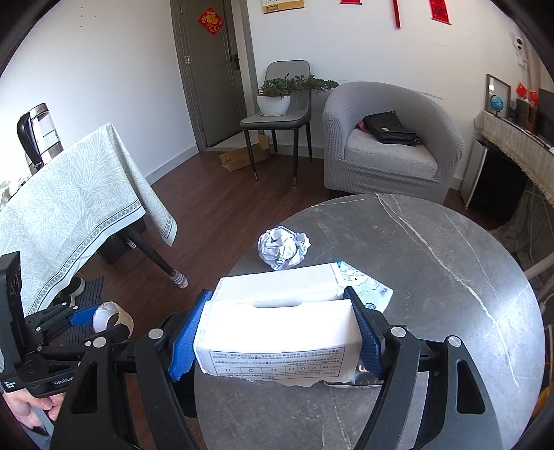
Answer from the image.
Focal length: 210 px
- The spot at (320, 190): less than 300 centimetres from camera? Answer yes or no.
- Yes.
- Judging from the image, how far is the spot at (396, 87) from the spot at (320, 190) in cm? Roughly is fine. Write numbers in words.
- Ninety-one centimetres.
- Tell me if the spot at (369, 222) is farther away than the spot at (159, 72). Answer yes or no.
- No.
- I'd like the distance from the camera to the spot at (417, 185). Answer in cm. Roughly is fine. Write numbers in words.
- Eighty-five centimetres.
